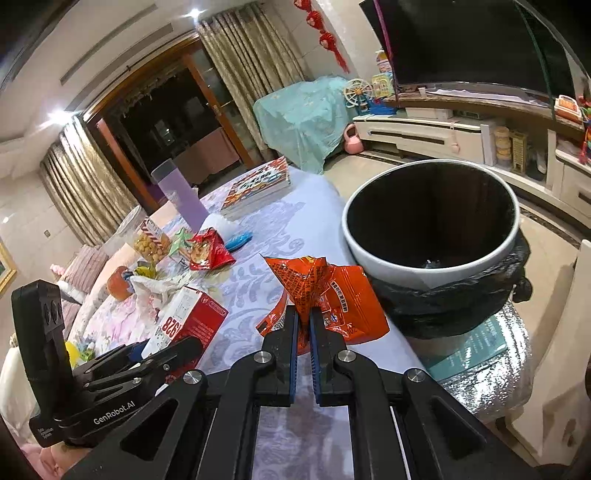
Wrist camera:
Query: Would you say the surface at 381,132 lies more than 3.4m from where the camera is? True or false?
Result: False
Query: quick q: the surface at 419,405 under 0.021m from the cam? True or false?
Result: False
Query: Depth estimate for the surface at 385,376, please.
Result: I'd estimate 0.07m.
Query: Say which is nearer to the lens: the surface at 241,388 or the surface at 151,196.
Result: The surface at 241,388, by the look of it.
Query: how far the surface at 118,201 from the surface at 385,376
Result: Best guess: 2.97m.
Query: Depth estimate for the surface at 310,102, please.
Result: The surface at 310,102 sits about 1.67m away.
